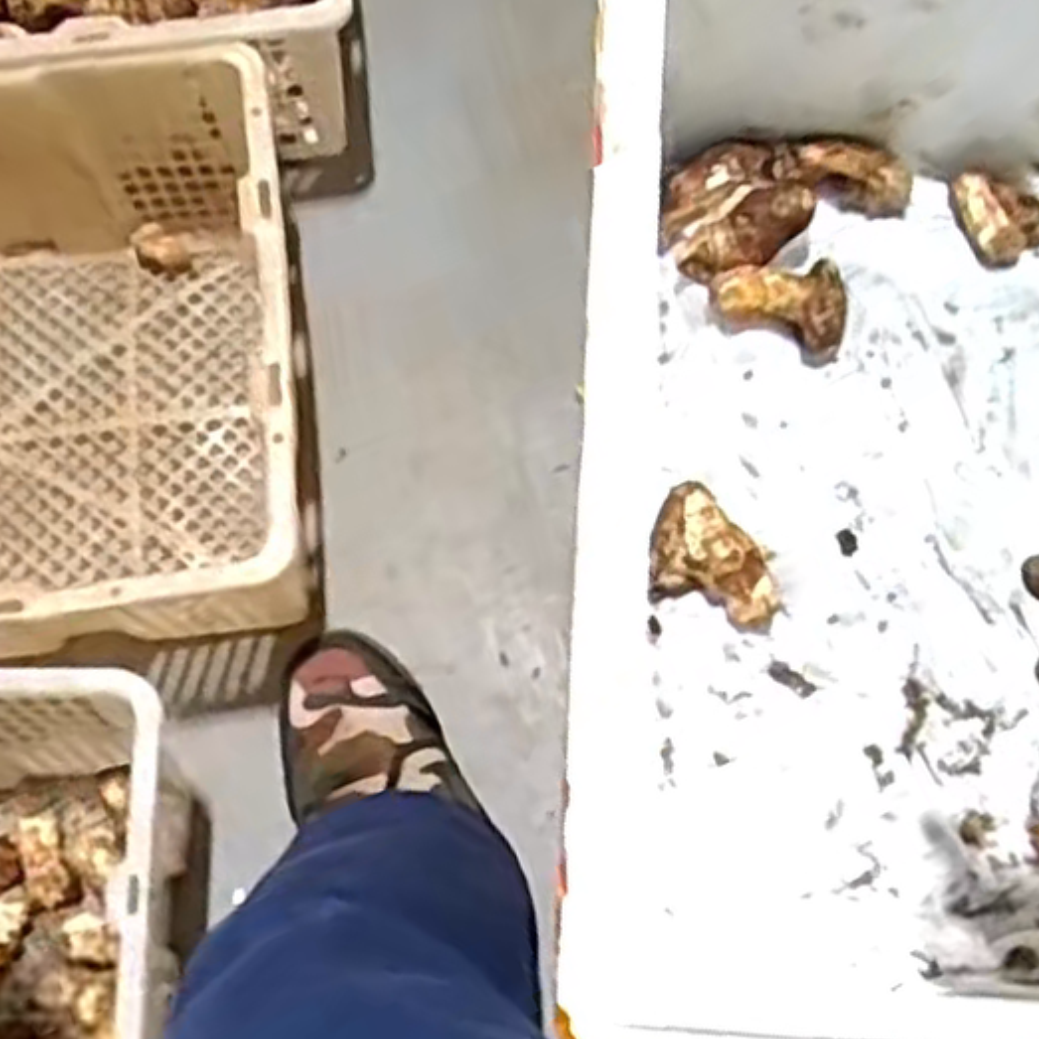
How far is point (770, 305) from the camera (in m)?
0.769
